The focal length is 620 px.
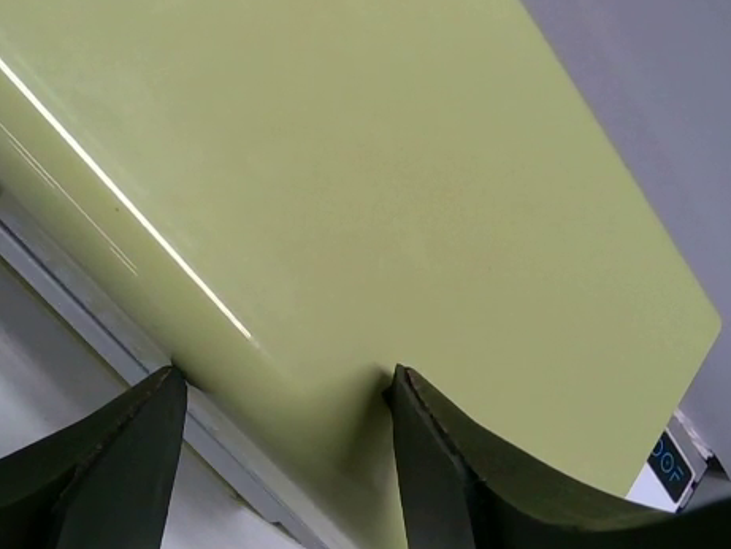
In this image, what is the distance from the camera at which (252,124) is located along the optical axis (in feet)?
0.46

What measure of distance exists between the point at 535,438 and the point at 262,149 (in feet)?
0.35

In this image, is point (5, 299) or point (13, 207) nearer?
point (13, 207)

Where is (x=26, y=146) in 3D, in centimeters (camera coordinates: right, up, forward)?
(-6.8, 2.6, 12.0)

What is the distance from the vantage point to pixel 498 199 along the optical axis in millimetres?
175

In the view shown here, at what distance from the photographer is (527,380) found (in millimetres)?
174

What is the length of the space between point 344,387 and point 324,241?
0.113 feet

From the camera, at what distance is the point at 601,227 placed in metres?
0.20

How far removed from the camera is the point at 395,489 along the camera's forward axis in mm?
148

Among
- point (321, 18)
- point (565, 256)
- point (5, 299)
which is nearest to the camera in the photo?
point (321, 18)

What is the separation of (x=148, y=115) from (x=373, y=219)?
0.188 feet

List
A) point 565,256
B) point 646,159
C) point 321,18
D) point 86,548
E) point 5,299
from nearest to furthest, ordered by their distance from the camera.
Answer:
point 86,548, point 321,18, point 565,256, point 5,299, point 646,159

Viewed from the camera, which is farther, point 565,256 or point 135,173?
point 565,256

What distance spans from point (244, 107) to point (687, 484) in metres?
0.55

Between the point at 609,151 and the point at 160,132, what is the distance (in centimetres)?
13.8

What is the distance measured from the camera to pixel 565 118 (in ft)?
0.63

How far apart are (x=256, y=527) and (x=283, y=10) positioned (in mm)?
283

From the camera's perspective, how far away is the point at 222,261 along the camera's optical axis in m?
0.13

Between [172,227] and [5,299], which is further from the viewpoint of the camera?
[5,299]

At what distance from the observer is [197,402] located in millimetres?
151

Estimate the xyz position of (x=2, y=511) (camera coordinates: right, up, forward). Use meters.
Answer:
(-0.038, -0.025, 0.060)

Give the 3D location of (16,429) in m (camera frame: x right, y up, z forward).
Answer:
(-0.169, -0.075, 0.282)

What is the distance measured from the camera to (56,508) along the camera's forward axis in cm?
7.1
